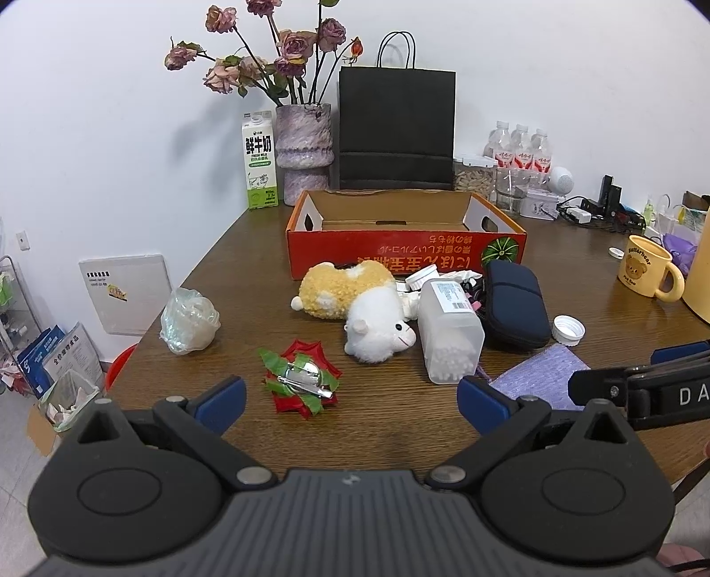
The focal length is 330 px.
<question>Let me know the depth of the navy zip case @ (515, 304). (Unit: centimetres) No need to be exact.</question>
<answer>About 32 cm</answer>
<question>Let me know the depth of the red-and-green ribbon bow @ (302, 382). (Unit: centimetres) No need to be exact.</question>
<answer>About 25 cm</answer>
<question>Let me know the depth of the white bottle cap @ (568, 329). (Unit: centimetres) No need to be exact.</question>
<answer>About 32 cm</answer>
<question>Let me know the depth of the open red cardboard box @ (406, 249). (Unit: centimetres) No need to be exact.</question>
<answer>About 42 cm</answer>
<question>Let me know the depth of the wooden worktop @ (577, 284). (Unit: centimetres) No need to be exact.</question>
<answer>About 44 cm</answer>
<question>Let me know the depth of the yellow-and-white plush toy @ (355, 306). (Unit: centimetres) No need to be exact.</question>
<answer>About 32 cm</answer>
